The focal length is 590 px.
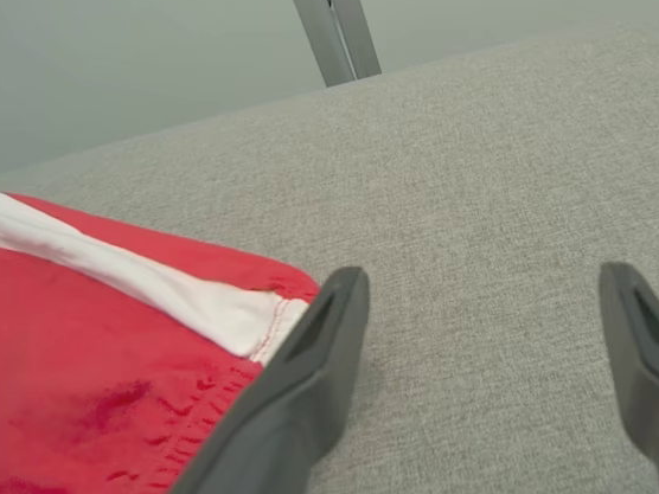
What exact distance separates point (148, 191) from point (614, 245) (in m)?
0.266

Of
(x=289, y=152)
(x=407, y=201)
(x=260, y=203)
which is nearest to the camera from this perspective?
(x=407, y=201)

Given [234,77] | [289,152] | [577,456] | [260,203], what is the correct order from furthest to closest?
[234,77], [289,152], [260,203], [577,456]

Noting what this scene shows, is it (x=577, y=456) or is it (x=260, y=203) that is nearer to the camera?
(x=577, y=456)

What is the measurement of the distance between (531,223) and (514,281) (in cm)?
3.5

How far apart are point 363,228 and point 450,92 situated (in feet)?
0.467

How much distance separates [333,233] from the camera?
27.6cm

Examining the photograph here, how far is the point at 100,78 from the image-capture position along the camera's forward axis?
768mm

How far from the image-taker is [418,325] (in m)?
0.217

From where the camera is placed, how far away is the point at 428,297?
0.740 ft

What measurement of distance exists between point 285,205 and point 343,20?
479mm

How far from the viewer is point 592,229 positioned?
22.5 centimetres

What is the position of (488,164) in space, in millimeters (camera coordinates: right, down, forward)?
(79, -41, 282)

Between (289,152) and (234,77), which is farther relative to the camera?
(234,77)

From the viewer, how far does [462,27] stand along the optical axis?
704 millimetres

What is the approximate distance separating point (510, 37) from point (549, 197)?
1.748 ft

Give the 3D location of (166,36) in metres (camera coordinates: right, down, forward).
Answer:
(-0.185, -0.247, 0.730)

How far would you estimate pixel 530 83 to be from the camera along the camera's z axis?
0.340 meters

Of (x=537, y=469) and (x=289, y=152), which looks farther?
(x=289, y=152)

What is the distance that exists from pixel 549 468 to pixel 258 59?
665 millimetres

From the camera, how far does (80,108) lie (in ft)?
2.599

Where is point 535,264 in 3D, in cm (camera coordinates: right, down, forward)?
(8.1, 0.7, 22.0)

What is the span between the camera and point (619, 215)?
0.225 meters
